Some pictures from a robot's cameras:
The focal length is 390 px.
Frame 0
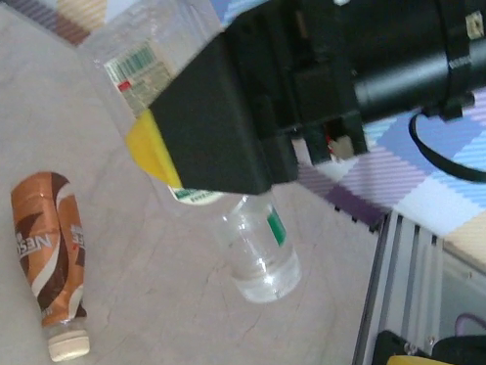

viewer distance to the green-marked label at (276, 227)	21.4 cm
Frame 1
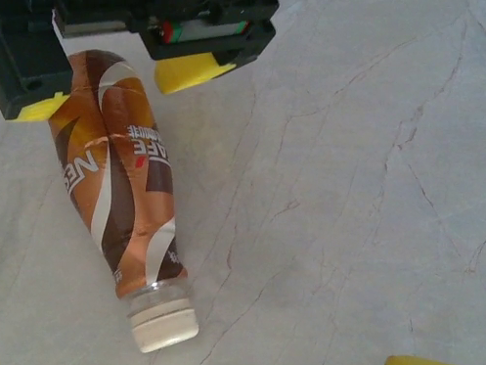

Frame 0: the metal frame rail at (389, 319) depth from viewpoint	46.3 cm
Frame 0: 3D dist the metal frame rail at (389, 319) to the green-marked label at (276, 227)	33.6 cm
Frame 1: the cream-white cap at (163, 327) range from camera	18.6 cm
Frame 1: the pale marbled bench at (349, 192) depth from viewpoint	23.1 cm
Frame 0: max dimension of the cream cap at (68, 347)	3.2 cm
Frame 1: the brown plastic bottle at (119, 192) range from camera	18.9 cm
